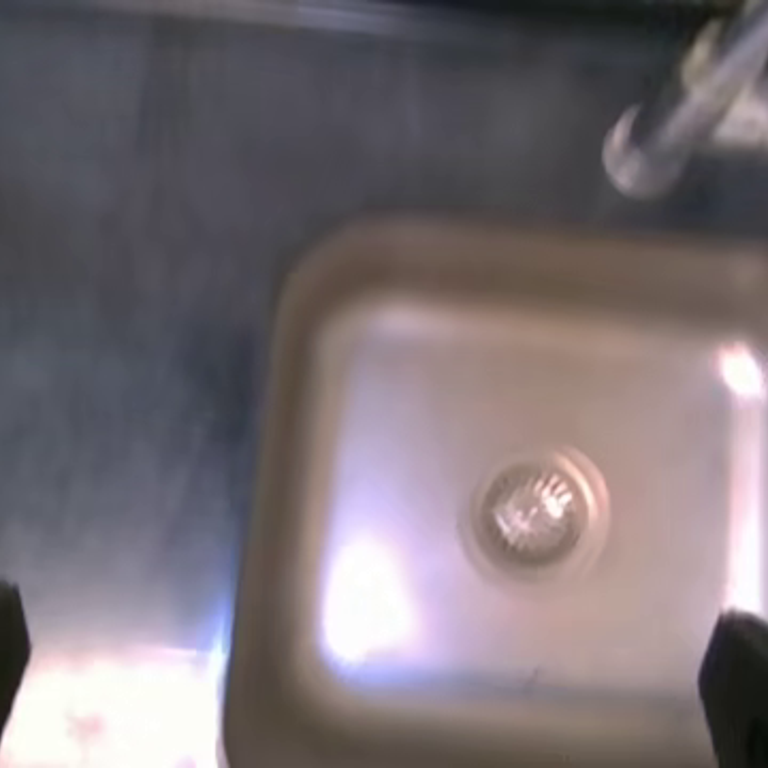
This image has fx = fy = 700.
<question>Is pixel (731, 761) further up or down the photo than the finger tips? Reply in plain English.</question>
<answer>Pixel (731, 761) is further down in the photo.</answer>
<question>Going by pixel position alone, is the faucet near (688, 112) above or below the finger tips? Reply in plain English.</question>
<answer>In the image, the faucet near (688, 112) is above the finger tips.</answer>
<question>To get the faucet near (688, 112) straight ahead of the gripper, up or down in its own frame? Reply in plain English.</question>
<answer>You'd move up.</answer>
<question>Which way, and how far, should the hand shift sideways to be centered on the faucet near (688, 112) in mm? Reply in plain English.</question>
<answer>About 171 millimetres to the right.</answer>
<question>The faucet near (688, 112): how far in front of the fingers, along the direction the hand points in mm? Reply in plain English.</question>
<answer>Approximately 341 millimetres.</answer>
